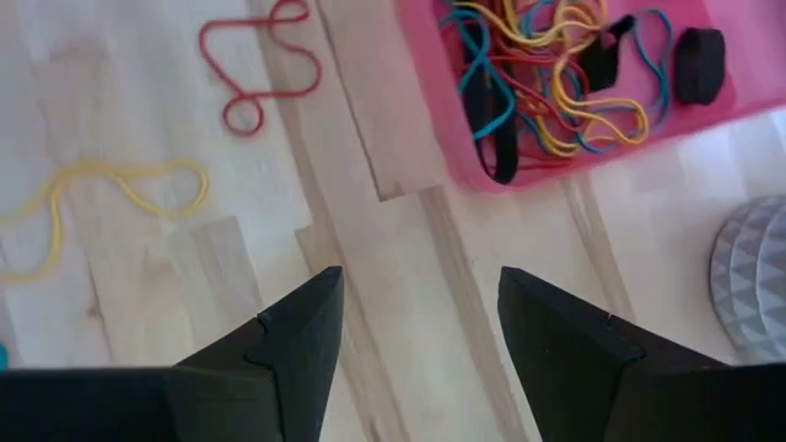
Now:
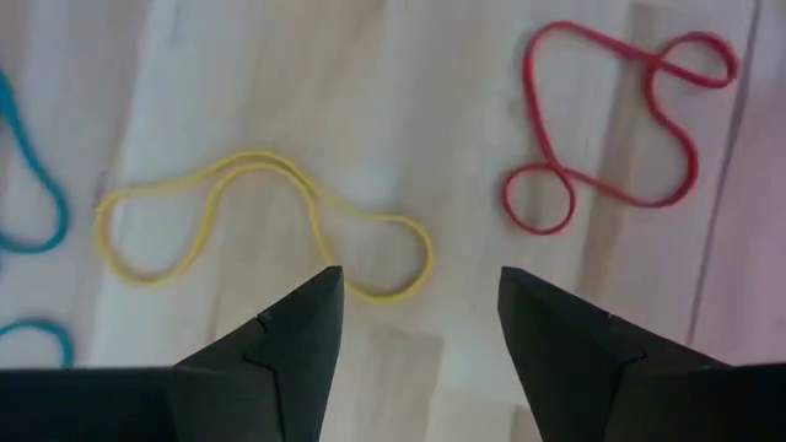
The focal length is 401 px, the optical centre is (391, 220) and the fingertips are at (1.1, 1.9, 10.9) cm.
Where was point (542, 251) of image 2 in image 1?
[262, 143]
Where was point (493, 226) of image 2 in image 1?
[228, 142]
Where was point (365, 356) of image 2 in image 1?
[195, 249]
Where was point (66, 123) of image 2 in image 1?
out of view
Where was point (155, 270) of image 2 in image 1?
[32, 267]
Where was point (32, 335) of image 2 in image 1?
out of view
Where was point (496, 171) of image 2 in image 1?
[216, 111]
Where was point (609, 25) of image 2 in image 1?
[237, 13]
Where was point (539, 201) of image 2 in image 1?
[246, 117]
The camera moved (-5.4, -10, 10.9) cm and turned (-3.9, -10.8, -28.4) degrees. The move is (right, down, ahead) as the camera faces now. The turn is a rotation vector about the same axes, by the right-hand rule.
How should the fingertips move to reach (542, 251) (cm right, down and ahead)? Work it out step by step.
Match in image 1: (262, 143)
Lens distortion: small
Corrected for the turn = (262, 143) rotated by (3.9, 10.8, 28.4) degrees = (394, 85)
Shift in y = 85 - 251 = -166 px
Pixels from centre = 85 - 220 = -135 px
Depth = (focal length * move down - pixels from centre * move ahead) / shift = (401 * (-10) - (-135) * 10.9) / (-166) = (-4010 - (-1471.5)) / (-166) = -2538.5 / (-166) = 15.3 cm
Right of the camera = (x - centre x) * depth / focal length = (542 - 391) * 15.3 / 401 = 5.8 cm
Down from the camera = (y - centre y) * depth / focal length = (251 - 220) * 15.3 / 401 = 1.2 cm
From the fingertips = (right, down, depth) - fingertips = (5.8, 1.2, 15.3) - (1.1, 1.9, 10.9) = (4.7, -0.7, 4.4) cm
Is that point where the fingertips would close? no
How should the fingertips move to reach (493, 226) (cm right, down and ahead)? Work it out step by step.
Match in image 1: (228, 142)
Lens distortion: small
Corrected for the turn = (228, 142) rotated by (3.9, 10.8, 28.4) degrees = (366, 70)
Shift in y = 70 - 226 = -156 px
Pixels from centre = 70 - 220 = -150 px
Depth = (focal length * move down - pixels from centre * move ahead) / shift = (401 * (-10) - (-150) * 10.9) / (-156) = (-4010 - (-1635)) / (-156) = -2375 / (-156) = 15.2 cm
Right of the camera = (x - centre x) * depth / focal length = (493 - 391) * 15.2 / 401 = 3.9 cm
Down from the camera = (y - centre y) * depth / focal length = (226 - 220) * 15.2 / 401 = 0.2 cm
From the fingertips = (right, down, depth) - fingertips = (3.9, 0.2, 15.2) - (1.1, 1.9, 10.9) = (2.8, -1.7, 4.3) cm
Is that point where the fingertips would close? no
